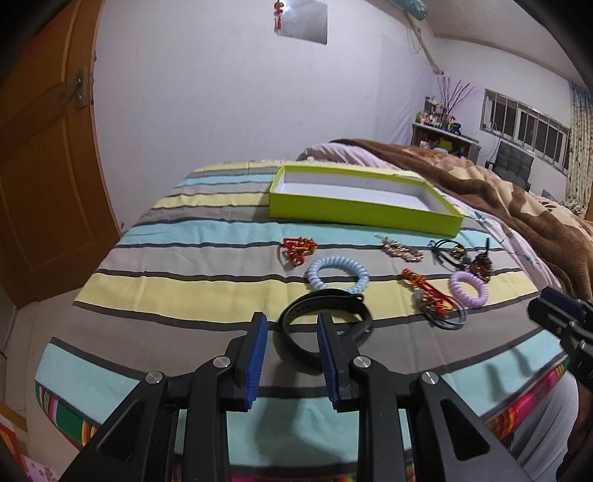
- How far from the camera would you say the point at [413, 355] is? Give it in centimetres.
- About 13.8 centimetres from the camera.
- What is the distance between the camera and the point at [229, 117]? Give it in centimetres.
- It's 110.5 centimetres away.
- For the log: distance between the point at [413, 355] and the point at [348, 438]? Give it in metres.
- The distance is about 0.077 metres.
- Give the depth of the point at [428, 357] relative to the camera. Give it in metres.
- It's 0.135 metres away.
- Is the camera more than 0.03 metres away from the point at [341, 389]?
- Yes.
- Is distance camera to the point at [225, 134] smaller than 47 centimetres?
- No.
